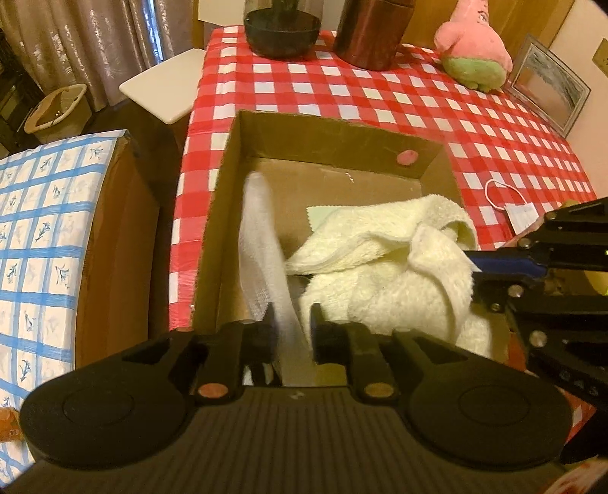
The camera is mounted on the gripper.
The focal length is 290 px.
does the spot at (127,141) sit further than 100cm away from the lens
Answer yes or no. no
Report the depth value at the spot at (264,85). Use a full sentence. The spot at (264,85) is at a depth of 35.4cm.
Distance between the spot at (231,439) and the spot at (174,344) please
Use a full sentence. From the spot at (231,439) to the spot at (174,344) it is 4.5cm.
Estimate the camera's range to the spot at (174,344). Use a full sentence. The camera sees the spot at (174,344) at a depth of 7.9cm.
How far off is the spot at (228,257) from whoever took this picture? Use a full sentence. The distance from the camera to the spot at (228,257) is 23.2cm.
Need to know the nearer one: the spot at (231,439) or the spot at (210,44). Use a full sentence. Of the two, the spot at (231,439) and the spot at (210,44), the one nearest the camera is the spot at (231,439).
